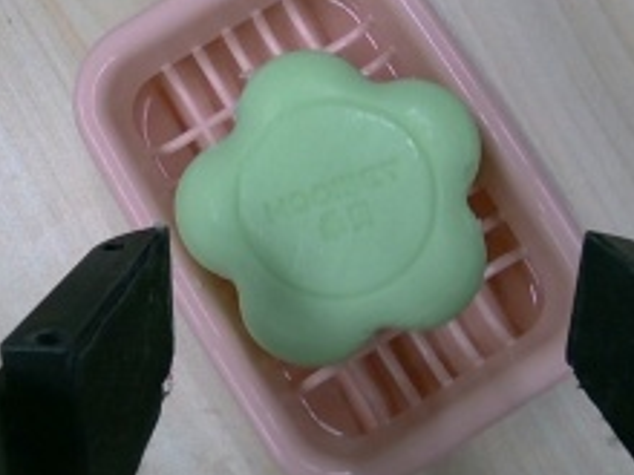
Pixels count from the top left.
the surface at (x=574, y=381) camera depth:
0.168 metres
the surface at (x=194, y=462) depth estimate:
0.168 metres
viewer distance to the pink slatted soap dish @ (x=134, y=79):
0.147 metres
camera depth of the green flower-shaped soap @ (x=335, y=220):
0.119 metres
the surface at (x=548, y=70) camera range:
0.173 metres
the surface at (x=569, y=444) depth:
0.167 metres
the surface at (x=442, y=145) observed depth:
0.120 metres
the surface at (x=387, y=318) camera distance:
0.120 metres
